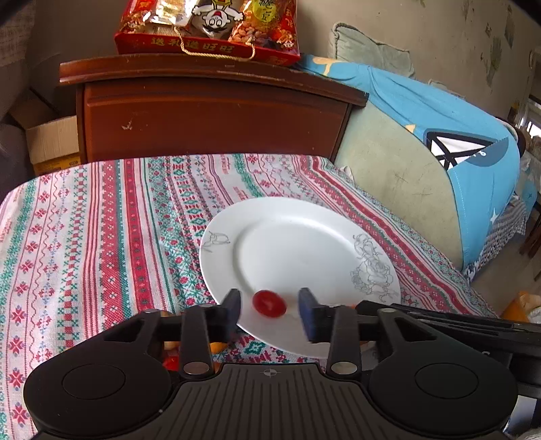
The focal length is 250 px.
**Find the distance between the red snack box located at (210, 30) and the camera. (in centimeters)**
37.0

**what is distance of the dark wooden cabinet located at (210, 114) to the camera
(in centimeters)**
31.9

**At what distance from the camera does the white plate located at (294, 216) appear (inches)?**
11.9

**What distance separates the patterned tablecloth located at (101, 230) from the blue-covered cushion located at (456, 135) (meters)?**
0.469

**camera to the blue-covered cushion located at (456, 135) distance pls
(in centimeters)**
27.2

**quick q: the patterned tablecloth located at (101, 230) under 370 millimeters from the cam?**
Yes

